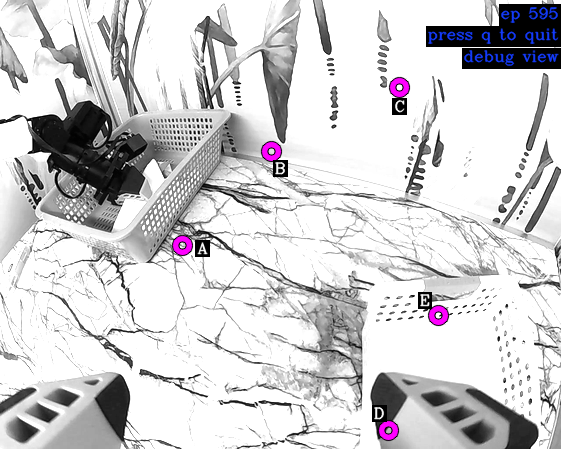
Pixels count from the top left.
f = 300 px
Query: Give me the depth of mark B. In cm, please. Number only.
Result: 59.4
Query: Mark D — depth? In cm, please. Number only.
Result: 7.4
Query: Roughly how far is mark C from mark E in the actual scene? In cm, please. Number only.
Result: 33.4
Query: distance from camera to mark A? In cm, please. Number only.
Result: 45.4
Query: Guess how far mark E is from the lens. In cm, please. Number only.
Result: 28.8
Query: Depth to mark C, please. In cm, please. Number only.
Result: 37.3
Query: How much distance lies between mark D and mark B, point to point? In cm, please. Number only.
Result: 56.8
